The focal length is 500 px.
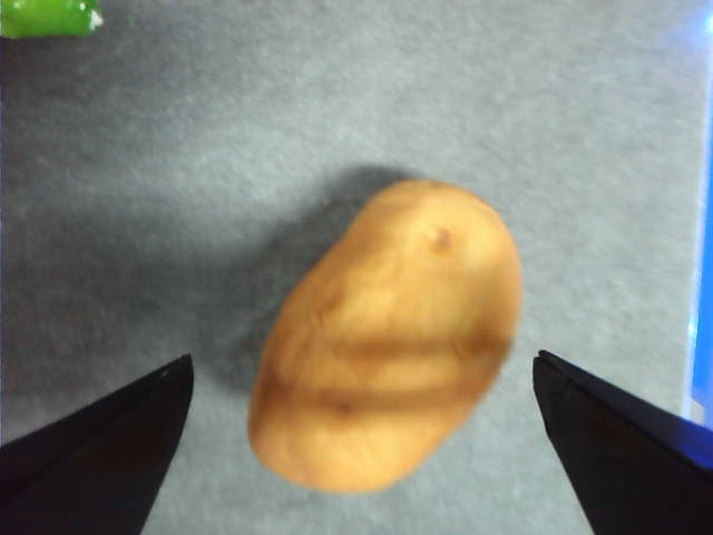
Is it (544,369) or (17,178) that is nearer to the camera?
(544,369)

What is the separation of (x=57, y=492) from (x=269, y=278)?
0.098 metres

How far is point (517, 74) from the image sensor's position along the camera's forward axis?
0.526 ft

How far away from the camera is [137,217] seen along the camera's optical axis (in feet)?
0.550

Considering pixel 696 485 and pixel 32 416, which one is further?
pixel 32 416

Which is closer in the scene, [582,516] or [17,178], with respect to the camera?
[17,178]

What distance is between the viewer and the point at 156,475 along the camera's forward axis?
0.112 metres

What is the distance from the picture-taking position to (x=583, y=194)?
0.551 feet

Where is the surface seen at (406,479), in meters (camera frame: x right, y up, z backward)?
(0.015, -0.078, -0.187)

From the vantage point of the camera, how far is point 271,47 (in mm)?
158

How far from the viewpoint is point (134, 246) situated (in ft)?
0.556

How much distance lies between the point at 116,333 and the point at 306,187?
83 millimetres

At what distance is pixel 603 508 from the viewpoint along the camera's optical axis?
0.341 feet

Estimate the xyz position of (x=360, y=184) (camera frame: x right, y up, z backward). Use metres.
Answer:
(-0.002, 0.028, -0.167)

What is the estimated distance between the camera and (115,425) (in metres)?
0.096

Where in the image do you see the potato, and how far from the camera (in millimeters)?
(390, 336), 122 millimeters

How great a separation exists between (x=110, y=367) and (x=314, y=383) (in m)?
0.092

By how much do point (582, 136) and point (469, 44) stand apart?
0.154 ft
